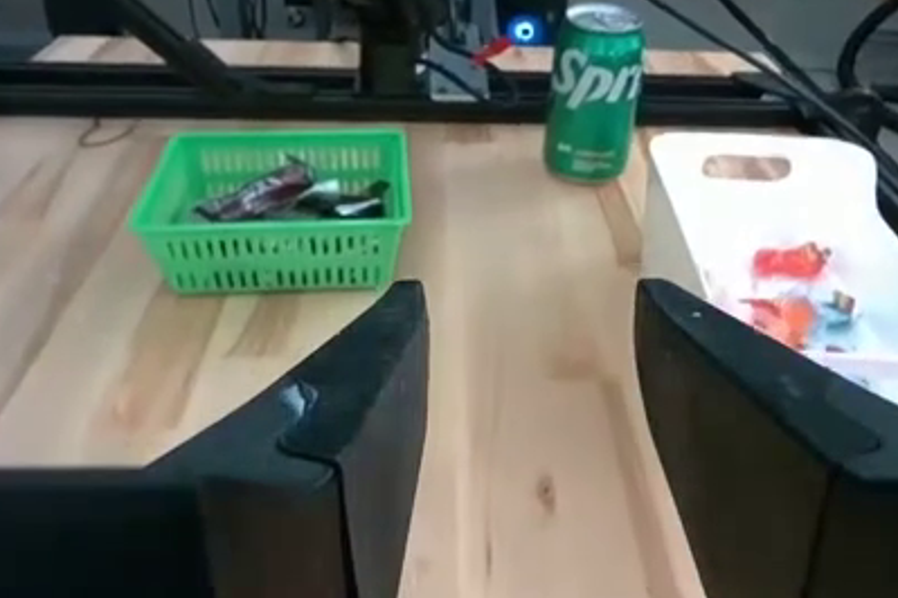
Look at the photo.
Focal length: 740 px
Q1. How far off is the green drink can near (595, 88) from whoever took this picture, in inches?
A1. 19.9 inches

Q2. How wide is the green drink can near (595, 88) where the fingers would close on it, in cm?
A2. 6.2 centimeters

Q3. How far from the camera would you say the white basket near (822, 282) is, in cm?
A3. 44.4 centimeters

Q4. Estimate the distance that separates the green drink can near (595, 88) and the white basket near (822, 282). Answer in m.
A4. 0.190 meters

